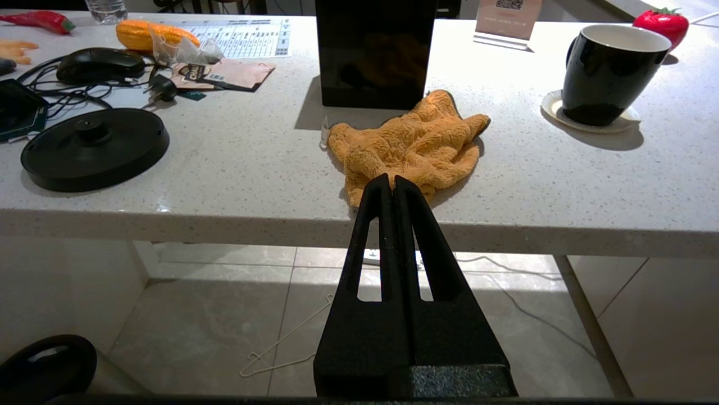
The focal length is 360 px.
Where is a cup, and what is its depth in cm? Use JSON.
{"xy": [618, 52], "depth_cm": 39.5}
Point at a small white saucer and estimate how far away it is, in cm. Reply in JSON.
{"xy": [627, 121], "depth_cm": 47.1}
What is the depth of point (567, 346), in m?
1.179
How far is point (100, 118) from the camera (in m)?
0.428
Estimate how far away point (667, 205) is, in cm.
36.3
